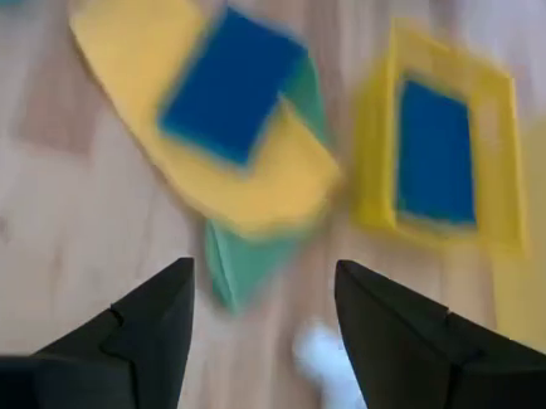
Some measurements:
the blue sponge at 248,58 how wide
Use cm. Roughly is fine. 6 cm.
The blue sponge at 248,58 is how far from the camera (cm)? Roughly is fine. 27 cm.
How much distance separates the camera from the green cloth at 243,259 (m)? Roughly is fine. 0.24 m.
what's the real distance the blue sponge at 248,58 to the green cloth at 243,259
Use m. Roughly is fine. 0.13 m.
